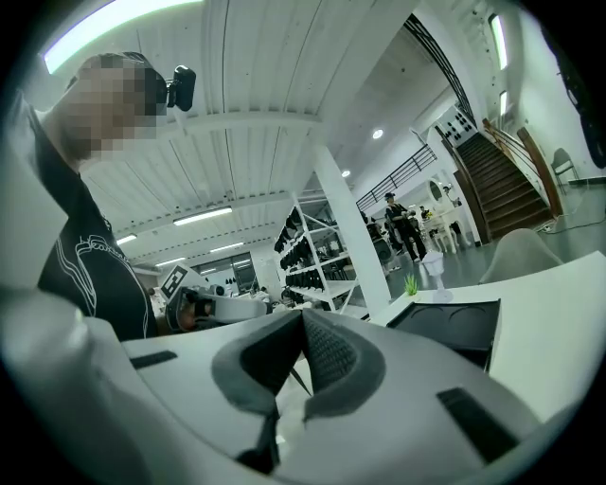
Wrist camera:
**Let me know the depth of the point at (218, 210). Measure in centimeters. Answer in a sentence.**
The point at (218, 210) lies at roughly 233.4 cm from the camera.

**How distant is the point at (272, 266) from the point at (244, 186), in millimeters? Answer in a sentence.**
The estimated distance from the point at (272, 266) to the point at (244, 186) is 3383 mm.

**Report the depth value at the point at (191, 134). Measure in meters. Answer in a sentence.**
The point at (191, 134) lies at roughly 1.193 m from the camera.

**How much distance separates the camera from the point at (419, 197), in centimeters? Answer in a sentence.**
The camera is separated from the point at (419, 197) by 422.3 cm.

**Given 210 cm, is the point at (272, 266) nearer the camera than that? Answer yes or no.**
no

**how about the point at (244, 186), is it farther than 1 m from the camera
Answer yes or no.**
yes

